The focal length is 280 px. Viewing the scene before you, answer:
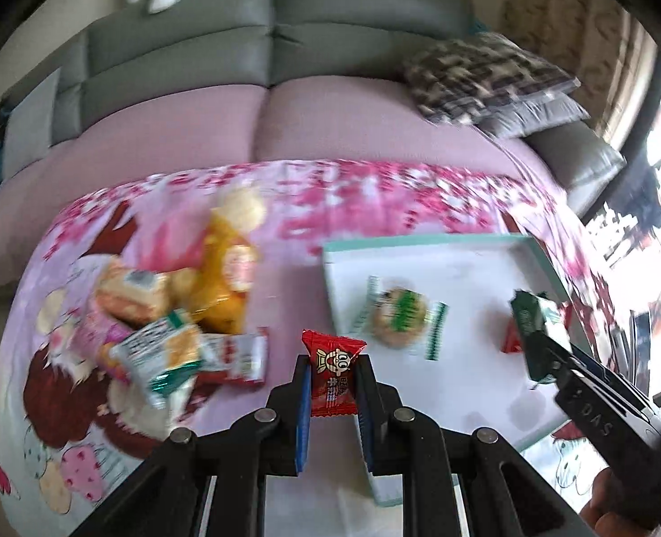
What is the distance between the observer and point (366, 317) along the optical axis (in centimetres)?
23.4

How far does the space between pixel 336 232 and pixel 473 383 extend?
0.705 ft

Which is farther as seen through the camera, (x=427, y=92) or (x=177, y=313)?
(x=427, y=92)

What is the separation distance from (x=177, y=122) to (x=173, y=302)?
508mm

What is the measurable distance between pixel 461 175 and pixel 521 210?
4.88 inches

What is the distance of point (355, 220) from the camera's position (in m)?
0.32

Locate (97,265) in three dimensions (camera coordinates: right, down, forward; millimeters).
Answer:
(-284, -12, 248)

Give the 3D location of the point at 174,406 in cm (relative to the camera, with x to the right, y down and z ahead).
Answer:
(-12.2, 10.4, 16.9)

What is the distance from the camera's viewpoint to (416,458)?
0.187ft

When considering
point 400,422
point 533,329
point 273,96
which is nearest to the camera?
point 400,422

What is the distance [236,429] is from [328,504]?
0.15 meters

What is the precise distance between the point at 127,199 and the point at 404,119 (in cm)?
53.7

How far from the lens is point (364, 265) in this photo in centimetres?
28.2

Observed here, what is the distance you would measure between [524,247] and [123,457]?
1.709ft

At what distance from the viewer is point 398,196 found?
35.5 centimetres

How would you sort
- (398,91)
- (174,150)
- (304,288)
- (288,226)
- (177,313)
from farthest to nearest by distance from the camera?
(398,91)
(174,150)
(288,226)
(304,288)
(177,313)

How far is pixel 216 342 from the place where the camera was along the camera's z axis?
20.3cm

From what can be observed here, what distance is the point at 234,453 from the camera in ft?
0.19

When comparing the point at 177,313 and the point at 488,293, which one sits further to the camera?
the point at 488,293

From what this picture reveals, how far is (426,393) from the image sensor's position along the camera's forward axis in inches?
8.16

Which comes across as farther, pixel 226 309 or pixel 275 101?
pixel 275 101

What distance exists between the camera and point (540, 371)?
133 mm

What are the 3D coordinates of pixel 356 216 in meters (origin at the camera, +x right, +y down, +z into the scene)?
(0.030, -0.062, 0.324)
